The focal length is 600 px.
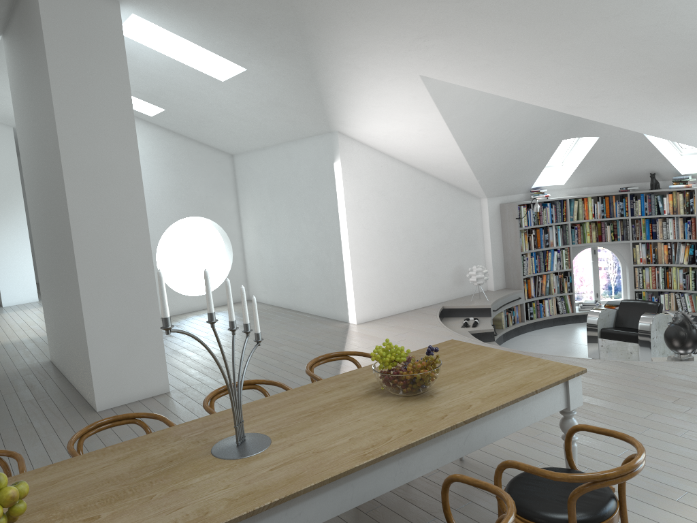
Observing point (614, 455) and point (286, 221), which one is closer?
point (614, 455)

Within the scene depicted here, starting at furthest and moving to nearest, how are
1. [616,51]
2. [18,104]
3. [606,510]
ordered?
[18,104]
[616,51]
[606,510]

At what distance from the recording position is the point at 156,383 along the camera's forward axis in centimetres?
602

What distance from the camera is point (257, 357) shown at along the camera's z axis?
7039 millimetres

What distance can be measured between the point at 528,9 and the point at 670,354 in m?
5.33

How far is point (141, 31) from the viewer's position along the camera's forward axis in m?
6.64

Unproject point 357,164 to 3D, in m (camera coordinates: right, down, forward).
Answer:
(0.12, -1.07, 8.16)

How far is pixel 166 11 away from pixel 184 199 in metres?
4.88

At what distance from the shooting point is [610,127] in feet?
27.9

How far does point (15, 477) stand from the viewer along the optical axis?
8.44 feet

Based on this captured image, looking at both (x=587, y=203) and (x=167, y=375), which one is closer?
(x=167, y=375)

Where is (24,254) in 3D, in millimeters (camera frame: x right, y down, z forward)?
(-7124, 241, 13252)

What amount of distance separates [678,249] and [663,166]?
1.28 m

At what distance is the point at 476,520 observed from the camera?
332 centimetres

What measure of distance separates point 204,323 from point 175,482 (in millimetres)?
7093

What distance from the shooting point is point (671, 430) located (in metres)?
4.16

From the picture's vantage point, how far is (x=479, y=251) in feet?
31.4

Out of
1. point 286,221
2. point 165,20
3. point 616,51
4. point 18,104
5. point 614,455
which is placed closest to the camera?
point 614,455

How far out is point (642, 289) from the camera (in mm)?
9517

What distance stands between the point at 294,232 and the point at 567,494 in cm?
703

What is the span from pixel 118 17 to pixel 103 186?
1611 mm

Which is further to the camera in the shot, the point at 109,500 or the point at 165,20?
the point at 165,20

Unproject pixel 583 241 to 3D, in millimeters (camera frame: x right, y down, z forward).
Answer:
(3796, -32, 9739)
